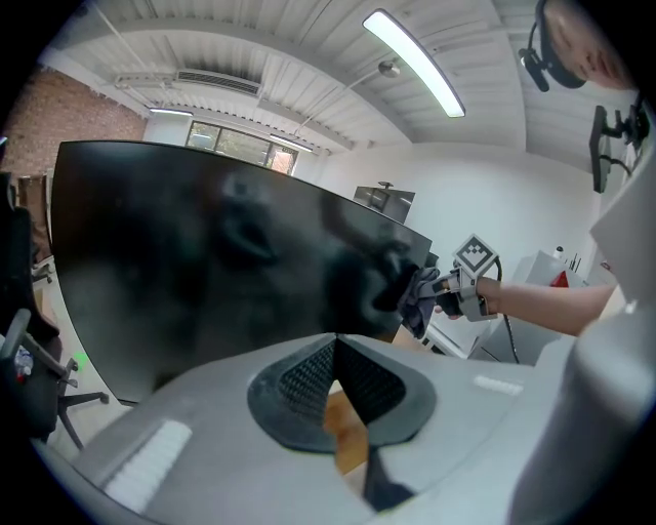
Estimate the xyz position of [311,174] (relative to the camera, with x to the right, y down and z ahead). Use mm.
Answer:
(-587, -2720, 4514)

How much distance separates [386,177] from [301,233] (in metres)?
2.862

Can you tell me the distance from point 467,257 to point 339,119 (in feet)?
11.316

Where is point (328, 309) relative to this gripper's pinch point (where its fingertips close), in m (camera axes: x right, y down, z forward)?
(-0.010, 0.026, 0.138)

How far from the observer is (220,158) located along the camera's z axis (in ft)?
0.414

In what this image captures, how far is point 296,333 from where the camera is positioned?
0.232 meters

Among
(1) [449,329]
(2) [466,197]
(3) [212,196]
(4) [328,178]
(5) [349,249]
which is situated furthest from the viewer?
(4) [328,178]

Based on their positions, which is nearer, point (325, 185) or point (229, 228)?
point (229, 228)

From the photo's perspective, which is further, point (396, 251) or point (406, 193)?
point (406, 193)

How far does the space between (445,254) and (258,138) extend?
5.332m

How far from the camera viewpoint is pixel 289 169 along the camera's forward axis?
174.78 inches

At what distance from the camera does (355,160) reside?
3.182 meters

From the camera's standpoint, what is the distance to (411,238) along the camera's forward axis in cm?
30.9

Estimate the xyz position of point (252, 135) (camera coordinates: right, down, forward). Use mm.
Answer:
(-2230, -3628, 3502)

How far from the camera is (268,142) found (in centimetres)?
378.5

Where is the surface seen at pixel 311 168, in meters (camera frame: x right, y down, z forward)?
(-0.585, -2.902, 4.443)

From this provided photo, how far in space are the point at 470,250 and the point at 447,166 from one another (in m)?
2.259

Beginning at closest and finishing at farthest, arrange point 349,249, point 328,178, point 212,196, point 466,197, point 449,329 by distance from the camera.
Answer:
point 212,196 < point 349,249 < point 449,329 < point 466,197 < point 328,178

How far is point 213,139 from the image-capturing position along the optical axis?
3.077 m

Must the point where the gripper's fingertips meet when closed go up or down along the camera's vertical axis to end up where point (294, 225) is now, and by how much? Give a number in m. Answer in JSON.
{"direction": "up", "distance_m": 0.097}

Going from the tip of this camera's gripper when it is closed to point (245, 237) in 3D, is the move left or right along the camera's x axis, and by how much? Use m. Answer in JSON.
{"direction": "left", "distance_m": 0.104}

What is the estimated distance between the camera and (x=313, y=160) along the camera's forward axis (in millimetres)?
4366

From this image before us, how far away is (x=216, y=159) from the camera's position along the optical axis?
12.4cm

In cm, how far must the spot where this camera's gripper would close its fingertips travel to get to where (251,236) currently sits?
13.9

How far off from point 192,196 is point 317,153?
5.261 metres

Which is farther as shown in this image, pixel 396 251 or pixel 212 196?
pixel 396 251

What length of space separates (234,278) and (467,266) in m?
0.378
